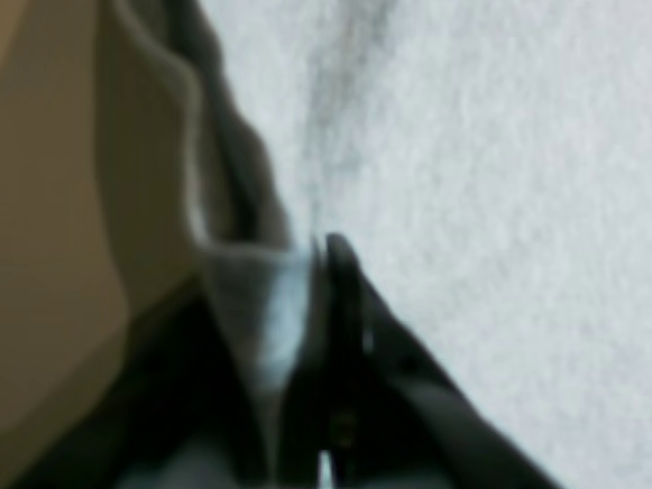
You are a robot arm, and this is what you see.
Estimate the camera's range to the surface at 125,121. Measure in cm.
12.8 centimetres
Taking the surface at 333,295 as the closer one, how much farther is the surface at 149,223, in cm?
2.1 centimetres
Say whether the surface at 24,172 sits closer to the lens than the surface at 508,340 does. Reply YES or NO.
YES
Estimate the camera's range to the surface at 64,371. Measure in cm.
11.5 centimetres
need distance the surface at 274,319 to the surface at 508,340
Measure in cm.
9.7 centimetres
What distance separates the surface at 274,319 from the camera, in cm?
9.7 centimetres
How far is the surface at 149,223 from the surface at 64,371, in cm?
3.4 centimetres
